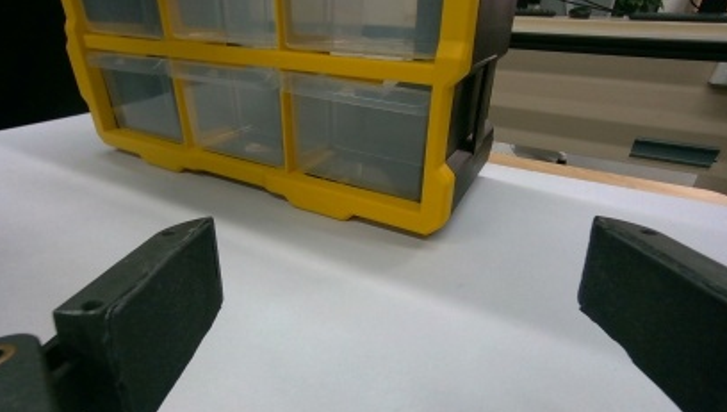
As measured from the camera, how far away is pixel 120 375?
0.060 meters

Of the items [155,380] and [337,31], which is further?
[337,31]

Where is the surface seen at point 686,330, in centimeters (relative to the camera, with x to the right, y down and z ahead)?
(6.0, 2.3, 7.1)

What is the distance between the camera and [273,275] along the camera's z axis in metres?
0.241

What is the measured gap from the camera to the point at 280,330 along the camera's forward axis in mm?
201

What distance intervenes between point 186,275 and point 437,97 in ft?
0.620

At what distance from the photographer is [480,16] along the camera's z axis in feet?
0.740

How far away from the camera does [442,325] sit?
8.10 inches

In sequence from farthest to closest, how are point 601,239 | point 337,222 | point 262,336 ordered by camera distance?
point 337,222 → point 262,336 → point 601,239

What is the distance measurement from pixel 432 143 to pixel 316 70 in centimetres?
9.5

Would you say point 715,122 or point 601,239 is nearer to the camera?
point 601,239

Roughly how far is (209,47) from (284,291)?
20.6cm

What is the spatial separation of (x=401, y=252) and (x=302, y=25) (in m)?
0.171

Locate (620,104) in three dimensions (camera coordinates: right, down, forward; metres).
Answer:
(0.780, -0.308, 1.159)

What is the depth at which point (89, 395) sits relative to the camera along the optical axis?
0.061 m

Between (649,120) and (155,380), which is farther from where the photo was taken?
(649,120)

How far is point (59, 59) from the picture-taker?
40.77 inches

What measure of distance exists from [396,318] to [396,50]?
16.1cm

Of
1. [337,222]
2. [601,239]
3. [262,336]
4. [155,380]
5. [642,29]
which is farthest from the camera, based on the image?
[642,29]

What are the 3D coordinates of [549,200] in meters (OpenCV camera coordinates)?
(0.164, -0.005, 0.338)

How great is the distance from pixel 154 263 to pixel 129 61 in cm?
36.1

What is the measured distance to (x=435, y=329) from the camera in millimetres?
203

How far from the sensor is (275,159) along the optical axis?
330 mm
